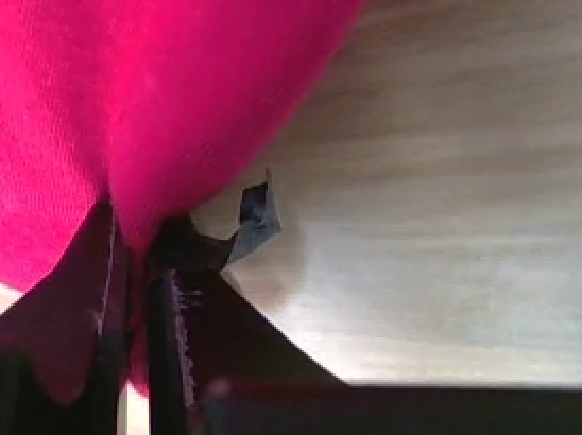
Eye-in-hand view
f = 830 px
Depth reading at the point at (x=500, y=247) in centimeters? No need to be exact. Answer: 12
which is nearer, the point at (x=35, y=215) or the point at (x=389, y=240) Answer: point at (x=389, y=240)
distance camera the point at (x=266, y=15)
(Unit: centimeters) No need to be exact. Answer: 10
Is the distance from the camera to the point at (x=534, y=225) greater than the distance to the point at (x=35, y=134)? True or false? Answer: false
How much is the distance from the point at (x=35, y=215) to the point at (x=389, y=240) in centimeters? No need to be exact. Answer: 7
